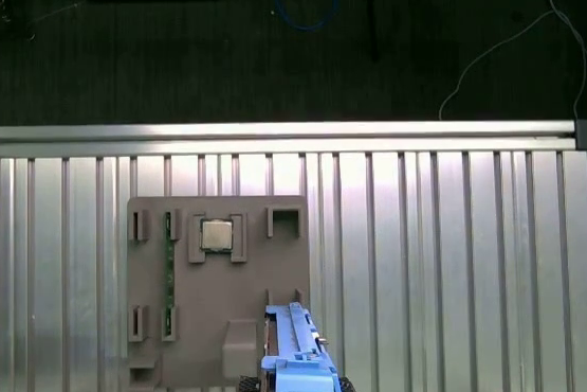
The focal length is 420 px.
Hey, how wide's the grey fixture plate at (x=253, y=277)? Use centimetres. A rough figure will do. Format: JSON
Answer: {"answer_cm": 19}
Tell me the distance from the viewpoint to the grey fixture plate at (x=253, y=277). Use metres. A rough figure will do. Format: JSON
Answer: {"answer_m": 0.48}
